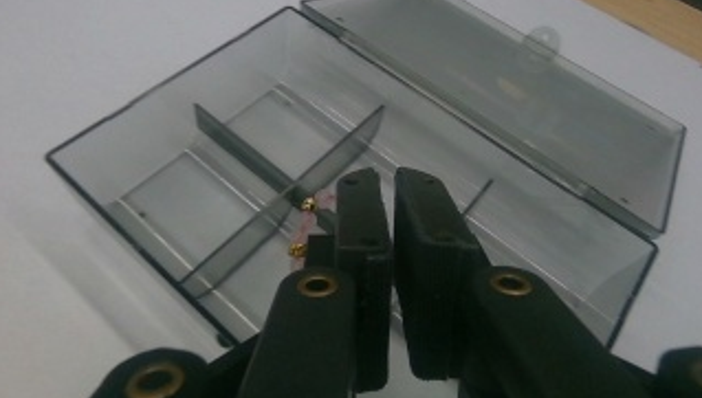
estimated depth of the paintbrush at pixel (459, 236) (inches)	Paintbrush not found.
